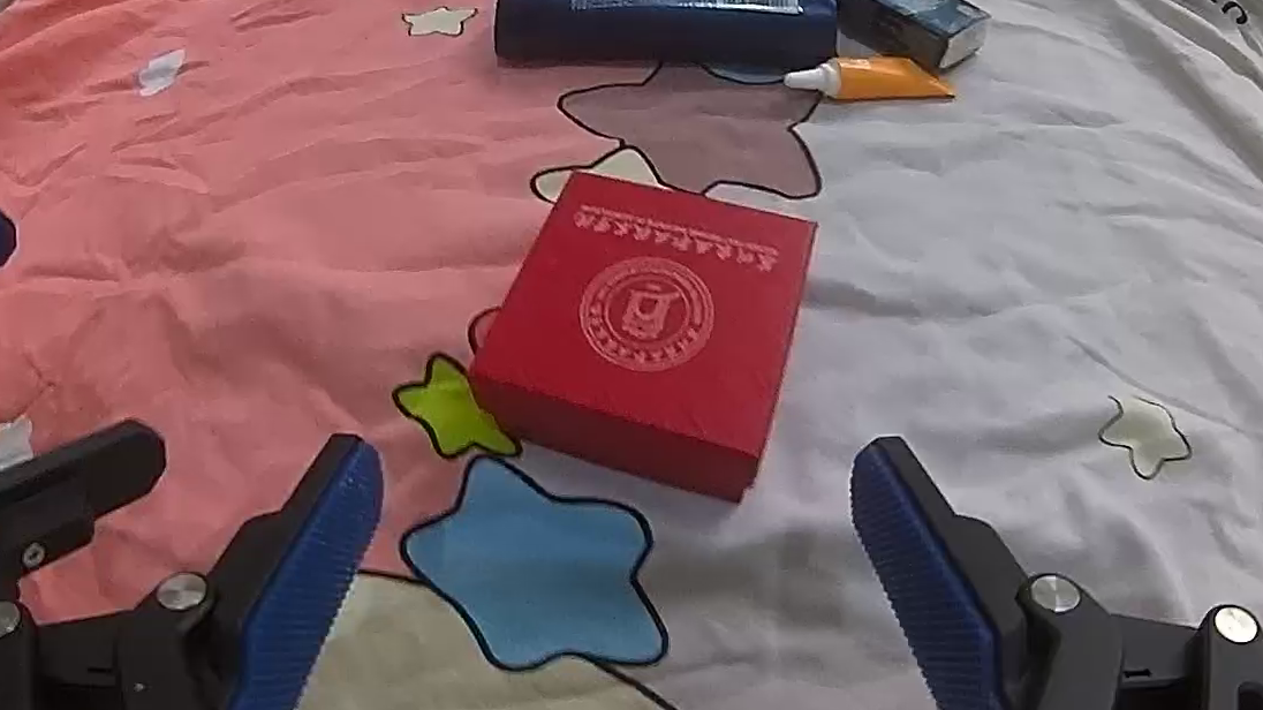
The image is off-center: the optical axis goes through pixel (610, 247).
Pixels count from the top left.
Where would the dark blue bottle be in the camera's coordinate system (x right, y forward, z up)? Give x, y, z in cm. [-0.2, 25.8, 9.5]
